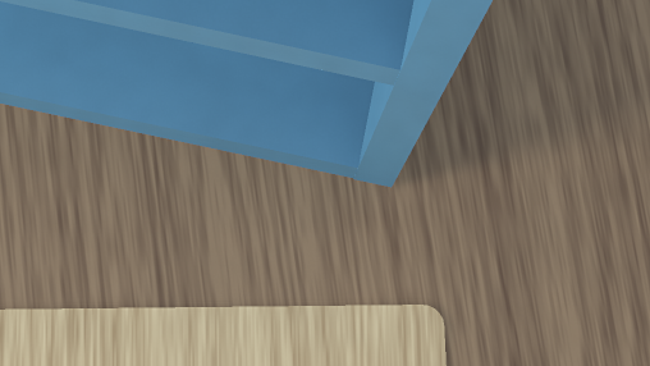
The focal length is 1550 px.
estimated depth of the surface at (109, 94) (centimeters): 68.5
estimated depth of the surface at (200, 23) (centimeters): 55.4
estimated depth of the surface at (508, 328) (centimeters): 69.3
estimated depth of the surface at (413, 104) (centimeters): 58.8
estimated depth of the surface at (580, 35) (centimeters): 73.2
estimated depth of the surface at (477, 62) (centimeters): 72.4
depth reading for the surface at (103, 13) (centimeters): 55.9
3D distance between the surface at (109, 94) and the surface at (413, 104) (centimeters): 16.1
